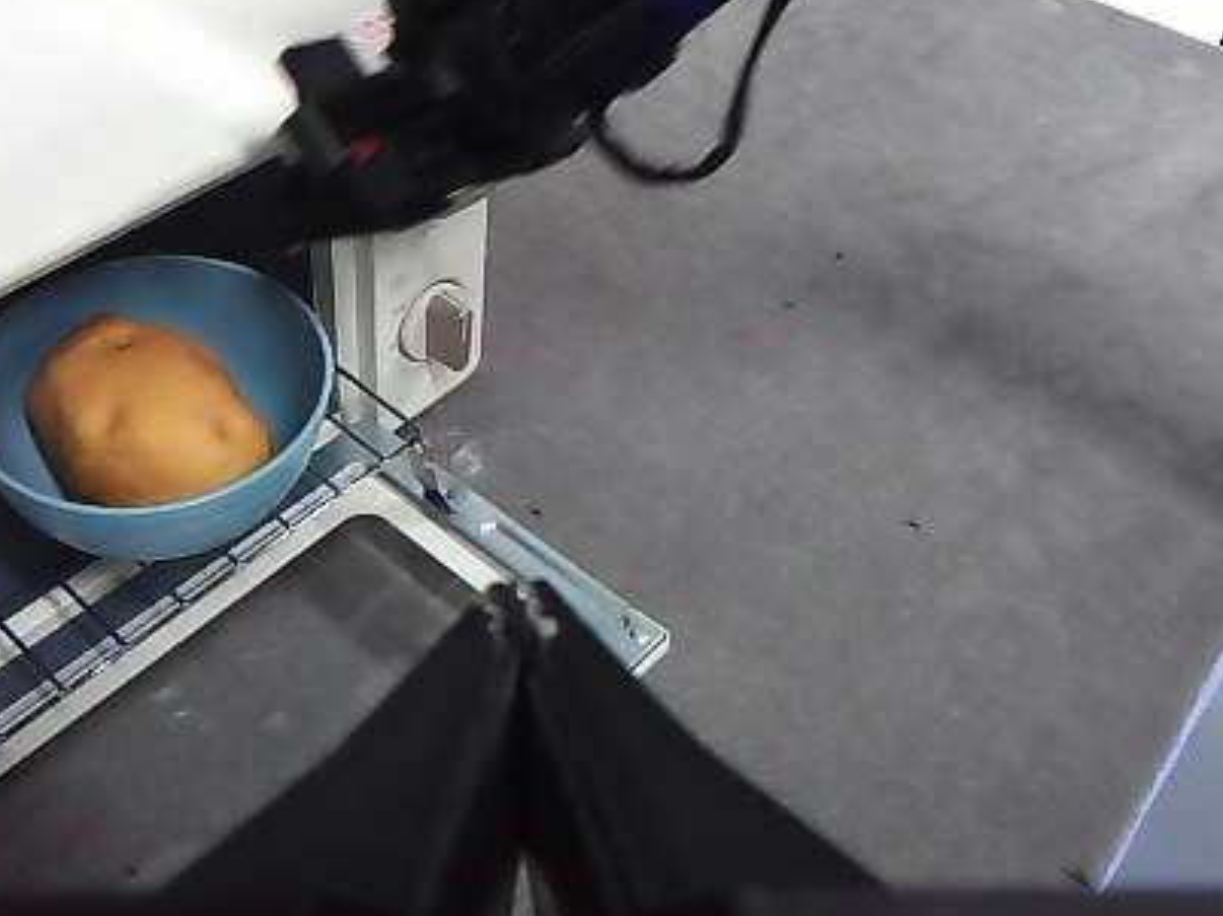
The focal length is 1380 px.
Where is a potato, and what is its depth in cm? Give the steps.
Location: (147, 409)
Endpoints: (53, 466), (223, 364)
Span in pixels = √((223 − 53)² + (466 − 364)²) = 198 px
True span ≈ 6.5 cm
Distance = focal length × true span / span in pixels = 1380 × 6.5 / 198 = 45.3 cm
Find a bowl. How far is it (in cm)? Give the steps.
Location: (302, 384)
Endpoints: (144, 257), (144, 561)
Span in pixels = 561 − 257 = 304 px
True span ≈ 11.5 cm
Distance = focal length × true span / span in pixels = 1380 × 11.5 / 304 = 52.2 cm
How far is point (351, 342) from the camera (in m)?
0.549
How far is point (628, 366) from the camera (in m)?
0.680
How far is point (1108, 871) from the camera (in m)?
0.500
